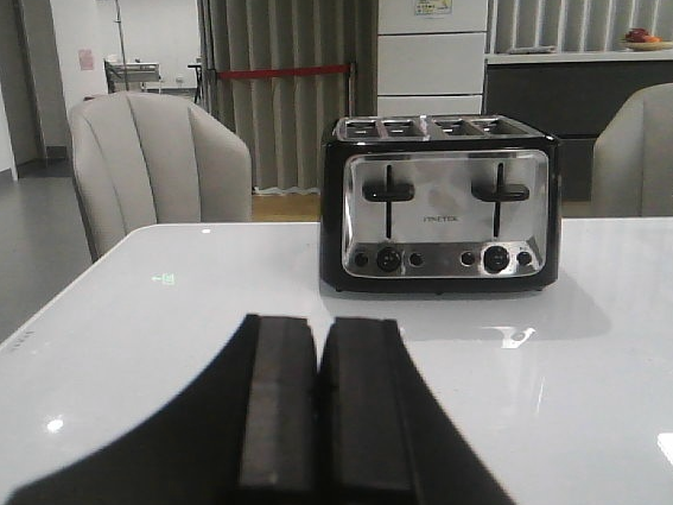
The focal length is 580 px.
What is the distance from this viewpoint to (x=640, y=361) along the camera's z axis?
0.524 meters

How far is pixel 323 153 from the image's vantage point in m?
0.629

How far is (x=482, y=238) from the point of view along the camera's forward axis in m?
0.633

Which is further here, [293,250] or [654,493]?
[293,250]

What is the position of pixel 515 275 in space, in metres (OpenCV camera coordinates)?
(0.192, 0.024, 0.634)

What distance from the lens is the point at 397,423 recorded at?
8.5 cm

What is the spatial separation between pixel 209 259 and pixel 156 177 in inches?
31.12

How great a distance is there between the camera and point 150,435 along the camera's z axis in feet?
0.250

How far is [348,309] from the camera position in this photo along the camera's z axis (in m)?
0.631

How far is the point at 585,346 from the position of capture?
550 millimetres

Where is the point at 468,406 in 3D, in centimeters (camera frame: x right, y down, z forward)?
(10.2, 11.9, 46.0)

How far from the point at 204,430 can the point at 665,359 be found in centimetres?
54.9

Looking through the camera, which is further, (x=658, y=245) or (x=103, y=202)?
(x=103, y=202)

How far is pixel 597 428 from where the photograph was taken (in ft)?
1.434

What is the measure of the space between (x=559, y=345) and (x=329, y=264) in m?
0.246

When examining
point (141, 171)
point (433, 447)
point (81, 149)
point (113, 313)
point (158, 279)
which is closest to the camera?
point (433, 447)

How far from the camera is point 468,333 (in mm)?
578

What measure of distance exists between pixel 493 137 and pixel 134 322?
0.421 meters

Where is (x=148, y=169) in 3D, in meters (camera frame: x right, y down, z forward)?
(-0.482, -0.214, 1.481)

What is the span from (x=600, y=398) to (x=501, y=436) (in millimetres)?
100

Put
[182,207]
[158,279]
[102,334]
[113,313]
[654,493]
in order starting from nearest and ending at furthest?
[654,493] < [102,334] < [113,313] < [158,279] < [182,207]

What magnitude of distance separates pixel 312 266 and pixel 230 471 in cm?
68.4
